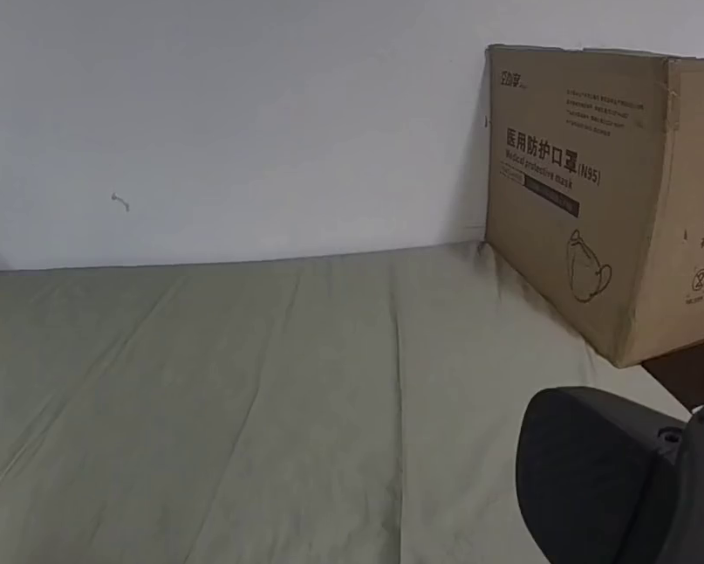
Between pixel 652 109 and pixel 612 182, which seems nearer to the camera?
pixel 652 109

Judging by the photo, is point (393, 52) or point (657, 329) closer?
point (657, 329)

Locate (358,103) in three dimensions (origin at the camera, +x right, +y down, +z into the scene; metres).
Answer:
(0.025, -0.407, 1.101)

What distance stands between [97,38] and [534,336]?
3.630ft

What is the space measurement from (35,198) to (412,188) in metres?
0.95

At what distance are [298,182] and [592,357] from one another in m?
0.74

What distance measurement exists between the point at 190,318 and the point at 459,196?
0.73 metres

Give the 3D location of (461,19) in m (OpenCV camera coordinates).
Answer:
(0.286, -0.598, 1.060)

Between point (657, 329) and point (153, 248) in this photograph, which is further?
point (153, 248)

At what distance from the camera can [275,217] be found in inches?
46.52

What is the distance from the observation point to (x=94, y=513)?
1.678 ft

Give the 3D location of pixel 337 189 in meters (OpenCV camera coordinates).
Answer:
(-0.034, -0.219, 1.182)

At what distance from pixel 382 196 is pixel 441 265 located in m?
0.22

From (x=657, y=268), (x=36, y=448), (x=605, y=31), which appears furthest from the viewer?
(x=605, y=31)

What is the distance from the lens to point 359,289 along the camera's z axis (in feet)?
3.53

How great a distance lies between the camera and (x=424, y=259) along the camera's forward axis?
3.957 feet

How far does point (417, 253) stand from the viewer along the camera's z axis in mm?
1249

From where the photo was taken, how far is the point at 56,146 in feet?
3.28

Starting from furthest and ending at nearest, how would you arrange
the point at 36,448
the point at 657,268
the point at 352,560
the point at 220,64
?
the point at 220,64 → the point at 657,268 → the point at 36,448 → the point at 352,560

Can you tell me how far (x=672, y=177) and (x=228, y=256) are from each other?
964 mm

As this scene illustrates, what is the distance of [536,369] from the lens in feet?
2.65

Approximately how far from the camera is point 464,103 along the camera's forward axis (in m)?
1.15

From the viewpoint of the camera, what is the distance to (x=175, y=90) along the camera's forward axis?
1.00m
